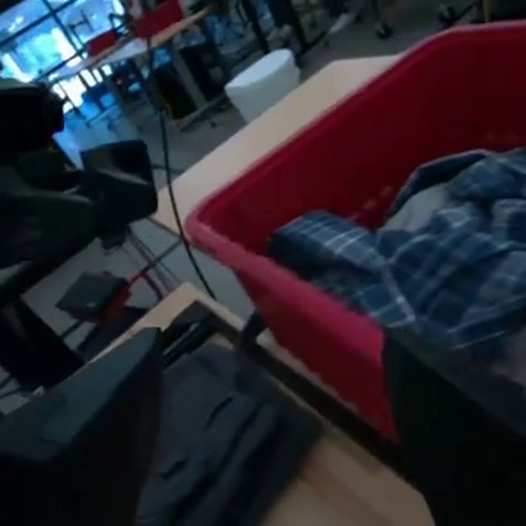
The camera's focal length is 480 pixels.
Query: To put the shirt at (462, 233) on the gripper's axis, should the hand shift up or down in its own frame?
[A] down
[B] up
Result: [A]
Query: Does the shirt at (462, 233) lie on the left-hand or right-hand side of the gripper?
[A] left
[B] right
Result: [B]
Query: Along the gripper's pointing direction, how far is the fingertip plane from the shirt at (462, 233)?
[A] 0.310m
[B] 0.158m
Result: [A]
